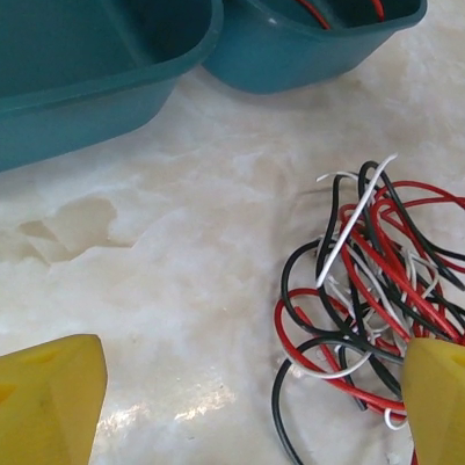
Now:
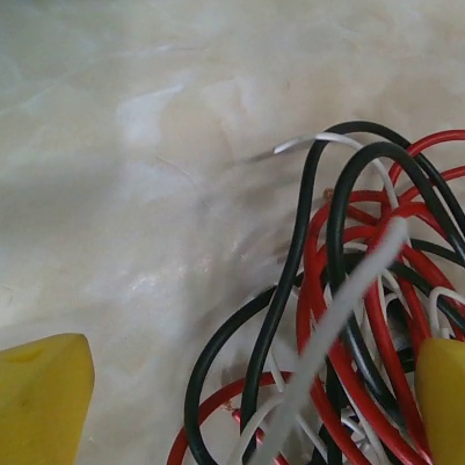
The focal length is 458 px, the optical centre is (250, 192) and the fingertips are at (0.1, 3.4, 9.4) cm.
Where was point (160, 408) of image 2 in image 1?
[258, 302]
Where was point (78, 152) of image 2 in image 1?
[216, 175]
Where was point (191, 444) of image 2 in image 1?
[287, 304]
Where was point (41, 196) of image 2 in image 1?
[201, 192]
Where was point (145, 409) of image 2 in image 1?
[251, 300]
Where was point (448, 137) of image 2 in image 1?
[401, 184]
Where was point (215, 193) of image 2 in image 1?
[280, 204]
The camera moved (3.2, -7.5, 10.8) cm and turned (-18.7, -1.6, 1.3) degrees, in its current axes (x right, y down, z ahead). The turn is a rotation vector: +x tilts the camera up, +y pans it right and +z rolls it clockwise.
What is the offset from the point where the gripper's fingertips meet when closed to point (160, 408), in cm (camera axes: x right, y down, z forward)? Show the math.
In image 1: (258, 302)
Lens distortion: small
With the camera's turn undone = (258, 302) rotated by (18.7, 1.6, -1.3) degrees = (271, 150)
Disparity in y = 150 − 408 = -258 px
Pixels from centre = 150 − 192 = -42 px
Depth = (focal length × move down − pixels from centre × move ahead) ÷ disparity = (458 × (-7.5) − (-42) × 10.8) ÷ (-258) = (-3435 − (-453.6)) ÷ (-258) = -2981.4 ÷ (-258) = 11.6 cm
Right of the camera = (x − centre x) × depth ÷ focal length = (160 − 250) × 11.6 ÷ 458 = -2.3 cm
Down from the camera = (y − centre y) × depth ÷ focal length = (408 − 192) × 11.6 ÷ 458 = 5.5 cm
From the fingertips = (right, down, depth) − fingertips = (-2.3, 5.5, 11.6) − (0.1, 3.4, 9.4) = (-2.4, 2.1, 2.2) cm
If I closed now, would that point be between the fingertips? no
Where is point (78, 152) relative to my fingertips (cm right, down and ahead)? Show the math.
In image 1: (216, 175)
Lens distortion: small
With the camera's turn undone = (216, 175) rotated by (18.7, 1.6, -1.3) degrees = (225, 19)
Disparity in x = 225 − 78 = 147 px
Pixels from centre = 225 − 250 = -25 px
Depth = (focal length × move right − pixels from centre × move ahead) ÷ disparity = (458 × 3.2 − (-25) × 10.8) ÷ 147 = (1465.6 − (-270)) ÷ 147 = 1735.6 ÷ 147 = 11.8 cm
Right of the camera = (x − centre x) × depth ÷ focal length = (78 − 250) × 11.8 ÷ 458 = -4.4 cm
Down from the camera = (y − centre y) × depth ÷ focal length = (152 − 192) × 11.8 ÷ 458 = -1.0 cm
From the fingertips = (right, down, depth) − fingertips = (-4.4, -1.0, 11.8) − (0.1, 3.4, 9.4) = (-4.5, -4.4, 2.4) cm
If I closed now, would that point be between the fingertips? no
